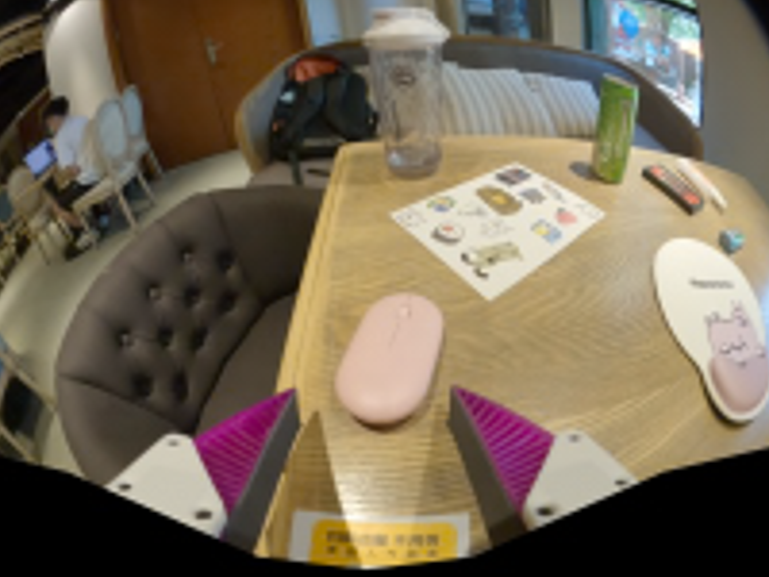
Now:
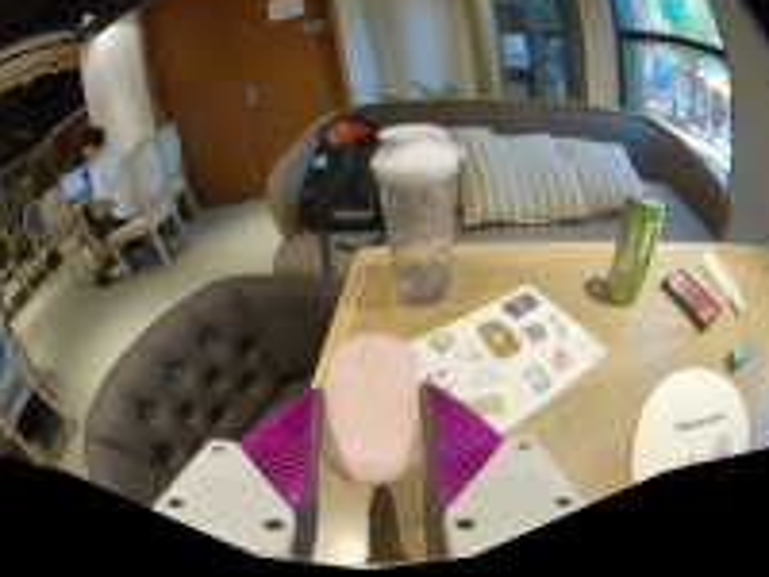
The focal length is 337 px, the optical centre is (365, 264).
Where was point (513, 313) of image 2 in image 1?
[507, 181]
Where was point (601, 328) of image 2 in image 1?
[595, 197]
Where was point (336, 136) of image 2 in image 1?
[302, 74]
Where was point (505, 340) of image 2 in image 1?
[505, 201]
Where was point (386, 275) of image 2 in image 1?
[373, 158]
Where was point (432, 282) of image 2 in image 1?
[424, 154]
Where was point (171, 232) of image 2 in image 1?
[135, 194]
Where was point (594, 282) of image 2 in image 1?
[578, 165]
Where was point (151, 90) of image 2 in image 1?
[112, 57]
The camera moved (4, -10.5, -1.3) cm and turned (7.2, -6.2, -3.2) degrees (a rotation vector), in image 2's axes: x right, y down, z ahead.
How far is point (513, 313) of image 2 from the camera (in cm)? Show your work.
Match in image 1: (507, 181)
Lens distortion: too large to triangulate
Depth by eye ≈ 39.2 cm
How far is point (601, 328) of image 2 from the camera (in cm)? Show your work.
Match in image 1: (595, 197)
Lens distortion: too large to triangulate
Depth by eye ≈ 33.7 cm
